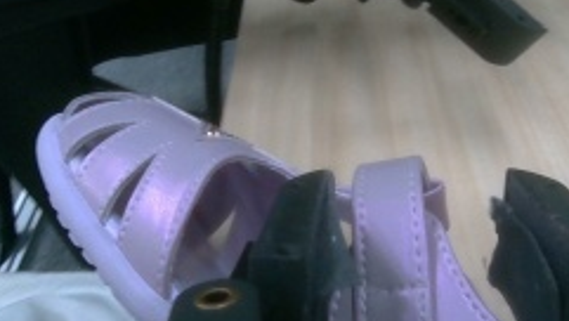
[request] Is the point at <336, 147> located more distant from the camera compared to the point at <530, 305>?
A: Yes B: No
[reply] A
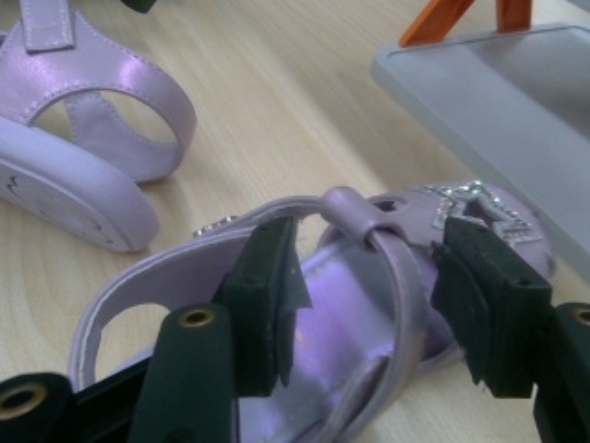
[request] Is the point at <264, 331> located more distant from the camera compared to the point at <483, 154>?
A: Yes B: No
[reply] B
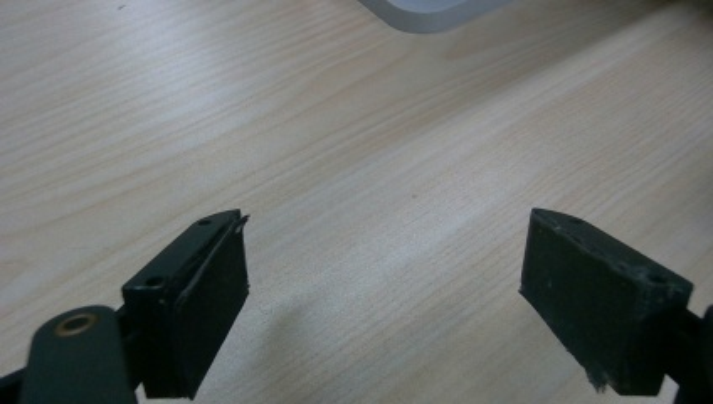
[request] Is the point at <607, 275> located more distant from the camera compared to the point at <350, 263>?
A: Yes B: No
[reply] B
